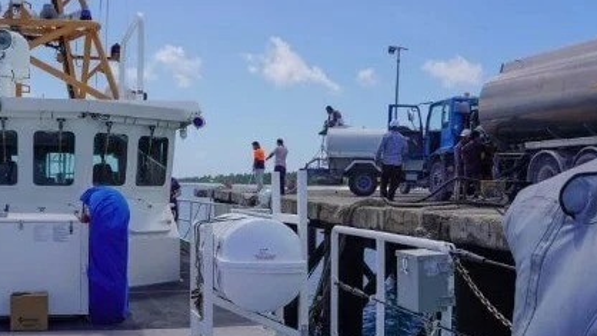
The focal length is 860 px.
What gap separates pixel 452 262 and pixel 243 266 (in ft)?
6.40

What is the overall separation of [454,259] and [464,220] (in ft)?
16.0

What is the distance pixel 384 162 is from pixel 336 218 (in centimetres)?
227

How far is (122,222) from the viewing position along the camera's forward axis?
26.0 ft

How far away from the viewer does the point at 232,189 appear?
68.4 ft

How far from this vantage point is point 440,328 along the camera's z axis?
4.55m

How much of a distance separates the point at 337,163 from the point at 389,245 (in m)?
11.7

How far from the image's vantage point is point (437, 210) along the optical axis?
11.2 m

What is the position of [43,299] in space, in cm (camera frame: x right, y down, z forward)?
(-231, 119, 773)

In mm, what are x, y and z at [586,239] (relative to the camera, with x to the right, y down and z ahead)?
(875, 217, 2699)

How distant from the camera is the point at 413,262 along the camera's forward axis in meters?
4.48

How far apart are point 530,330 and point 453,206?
403 inches

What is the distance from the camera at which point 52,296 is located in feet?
26.1

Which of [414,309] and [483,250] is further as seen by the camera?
[483,250]

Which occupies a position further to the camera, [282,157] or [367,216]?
[282,157]

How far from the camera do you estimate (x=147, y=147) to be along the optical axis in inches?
432

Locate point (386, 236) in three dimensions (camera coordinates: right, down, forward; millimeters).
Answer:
(528, 413, 5269)

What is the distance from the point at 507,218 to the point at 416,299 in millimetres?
1342

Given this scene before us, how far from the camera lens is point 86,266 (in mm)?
8005

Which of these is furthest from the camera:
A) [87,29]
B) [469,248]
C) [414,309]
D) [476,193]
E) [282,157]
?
[282,157]

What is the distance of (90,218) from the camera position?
7971mm

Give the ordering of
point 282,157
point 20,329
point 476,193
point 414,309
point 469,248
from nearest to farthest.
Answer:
point 414,309, point 20,329, point 469,248, point 476,193, point 282,157

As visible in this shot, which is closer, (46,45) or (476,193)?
(46,45)
